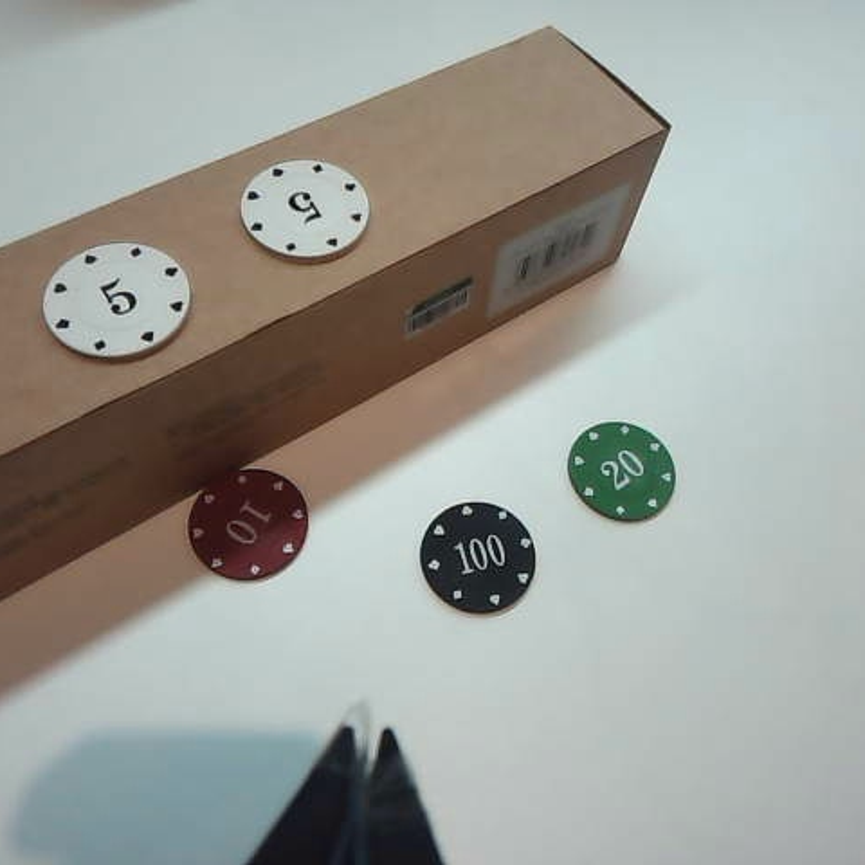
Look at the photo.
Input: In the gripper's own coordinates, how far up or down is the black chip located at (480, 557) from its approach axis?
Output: 3.5 inches down
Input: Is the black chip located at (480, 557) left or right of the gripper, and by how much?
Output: 0.8 inches to the right
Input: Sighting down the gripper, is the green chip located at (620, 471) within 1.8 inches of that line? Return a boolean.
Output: False
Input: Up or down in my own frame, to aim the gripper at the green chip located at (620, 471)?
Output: Down
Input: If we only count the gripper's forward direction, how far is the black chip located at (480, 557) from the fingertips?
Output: About 6.0 inches
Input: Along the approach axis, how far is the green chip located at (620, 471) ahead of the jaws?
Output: About 7.3 inches
